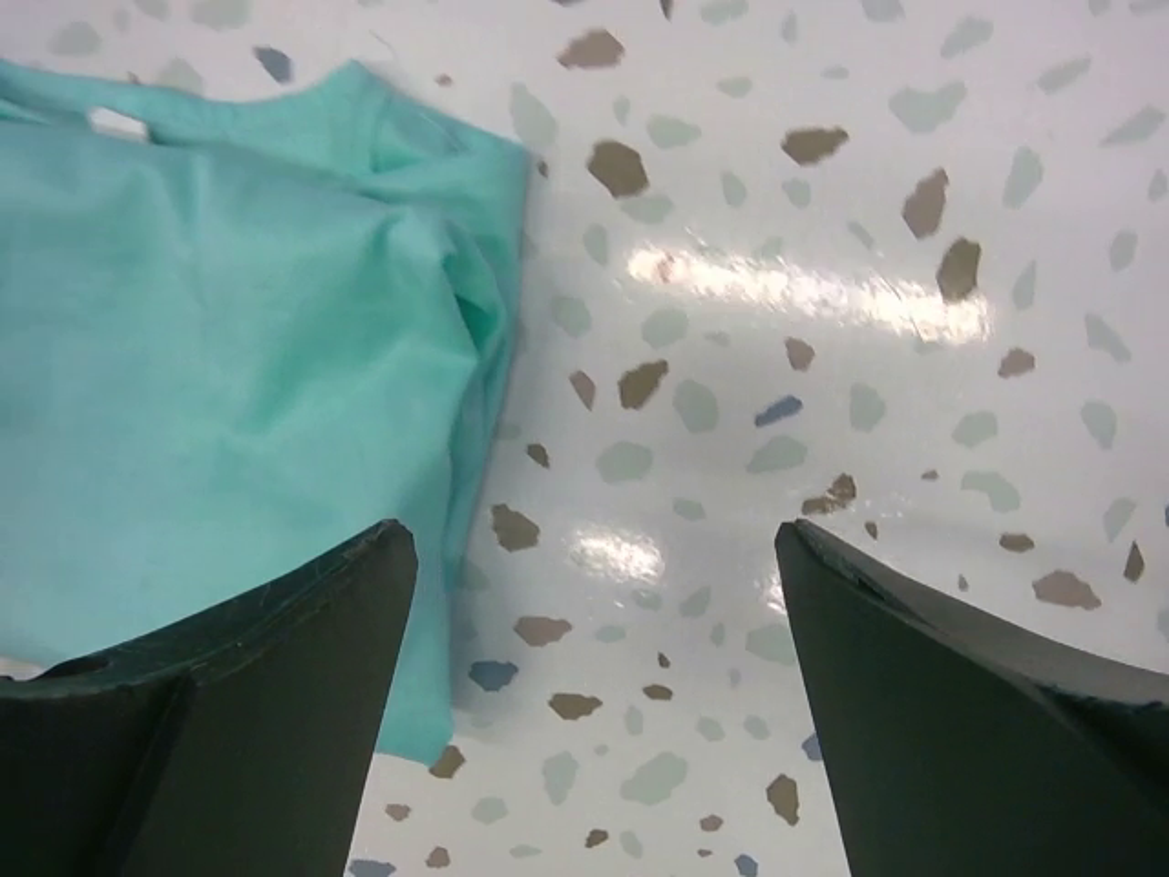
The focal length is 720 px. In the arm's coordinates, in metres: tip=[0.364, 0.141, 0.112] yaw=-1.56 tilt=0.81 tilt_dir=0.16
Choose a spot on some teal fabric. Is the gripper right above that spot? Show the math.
Teal fabric: at (258, 302)
Going straight down, the gripper lands at: (641, 478)
Error right in the image ~ -0.115 m
Error up in the image ~ 0.058 m
Image right, in the arm's axes = (cos(yaw), sin(yaw)) = (cos(-1.56), sin(-1.56)) = (0.011, -1.000)
Image up, in the arm's axes = (-sin(yaw), cos(yaw)) = (1.000, 0.011)
Move = error right * image right + error up * image up = -0.115 * (0.011, -1.000) + 0.058 * (1.000, 0.011) = (0.057, 0.116) m
Target = tip + move = (0.364, 0.141) + (0.057, 0.116) = (0.421, 0.257) m
Length of the move = sqrt(0.057**2 + 0.116**2) = 0.129 m
Lined up (within 0.02 m)? 0.129 >= 0.02, so no
